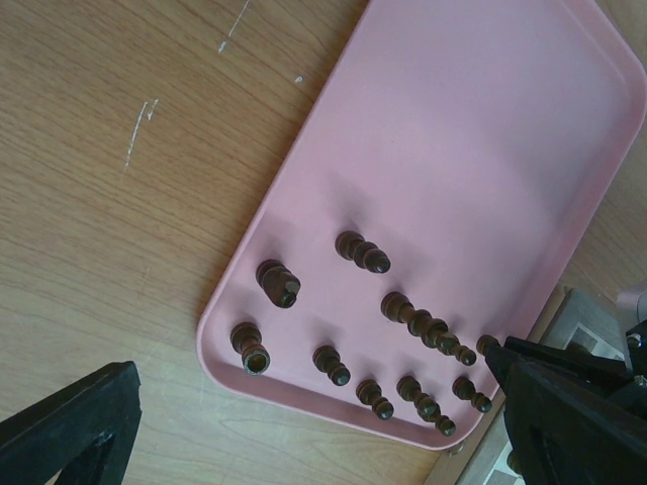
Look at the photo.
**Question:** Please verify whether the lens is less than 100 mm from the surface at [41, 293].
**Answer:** No.

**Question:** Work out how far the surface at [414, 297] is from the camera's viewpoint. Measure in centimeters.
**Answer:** 25.7 cm.

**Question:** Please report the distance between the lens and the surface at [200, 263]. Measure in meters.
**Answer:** 0.204 m.

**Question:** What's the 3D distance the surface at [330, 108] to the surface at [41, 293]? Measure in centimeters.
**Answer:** 16.6 cm.

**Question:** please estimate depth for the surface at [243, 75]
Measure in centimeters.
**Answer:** 19.2 cm.

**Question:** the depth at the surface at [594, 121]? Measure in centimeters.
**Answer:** 28.2 cm.

